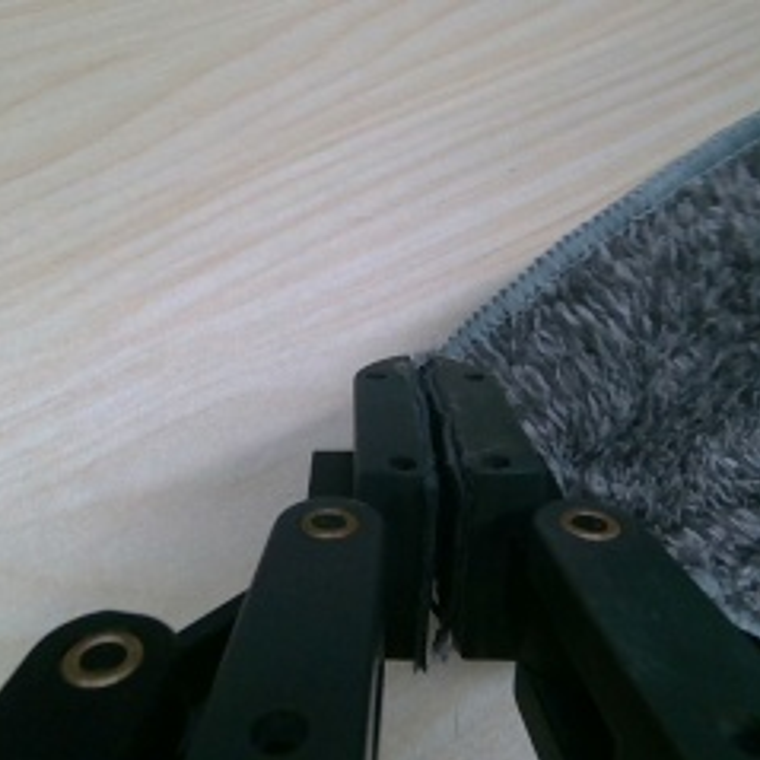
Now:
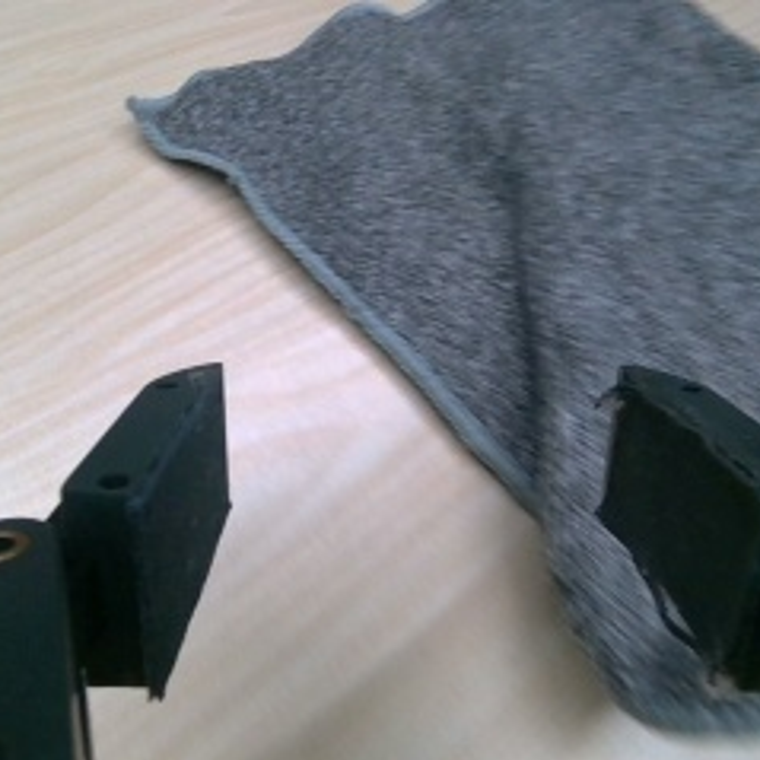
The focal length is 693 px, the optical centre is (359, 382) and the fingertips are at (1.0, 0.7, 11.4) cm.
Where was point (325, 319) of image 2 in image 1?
[393, 299]
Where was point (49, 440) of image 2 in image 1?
[48, 427]
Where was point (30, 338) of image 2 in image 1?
[33, 294]
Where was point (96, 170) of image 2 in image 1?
[130, 81]
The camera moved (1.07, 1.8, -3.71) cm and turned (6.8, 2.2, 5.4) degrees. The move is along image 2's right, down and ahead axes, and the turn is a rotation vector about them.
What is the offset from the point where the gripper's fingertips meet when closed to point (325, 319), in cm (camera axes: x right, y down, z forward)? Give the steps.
In image 1: (393, 299)
Lens distortion: small
Without the rotation = (393, 299) rotated by (-6.8, -2.2, -5.4) degrees = (362, 380)
Shift in y = 380 - 319 = 61 px
Pixels from centre = 380 - 382 = -2 px
Depth = (focal length · move down - pixels from centre · move ahead) / shift = (693 · 1.8 - (-2) · (-3.71)) / 61 = (1247.4 - 7.42) / 61 = 1239.98 / 61 = 20.3 cm
Right of the camera = (x - centre x) · depth / focal length = (325 - 359) · 20.3 / 693 = -1.0 cm
Down from the camera = (y - centre y) · depth / focal length = (319 - 382) · 20.3 / 693 = -1.8 cm
Offset = (right, down, depth) - fingertips = (-1.0, -1.8, 20.3) - (1.0, 0.7, 11.4) = (-2.0, -2.5, 8.9) cm
Would closing now pinch that exact spot? no
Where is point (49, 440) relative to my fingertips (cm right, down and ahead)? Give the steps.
In image 1: (48, 427)
Lens distortion: small
Without the rotation = (48, 427) rotated by (-6.8, -2.2, -5.4) degrees = (19, 544)
Shift in y = 544 - 440 = 104 px
Pixels from centre = 544 - 382 = 162 px
Depth = (focal length · move down - pixels from centre · move ahead) / shift = (693 · 1.8 - 162 · (-3.71)) / 104 = (1247.4 - (-601.02)) / 104 = 1848.42 / 104 = 17.8 cm
Right of the camera = (x - centre x) · depth / focal length = (49 - 359) · 17.8 / 693 = -8.0 cm
Down from the camera = (y - centre y) · depth / focal length = (440 - 382) · 17.8 / 693 = 1.5 cm
Offset = (right, down, depth) - fingertips = (-8.0, 1.5, 17.8) - (1.0, 0.7, 11.4) = (-9.0, 0.8, 6.4) cm
Would closing now pinch that exact spot? no
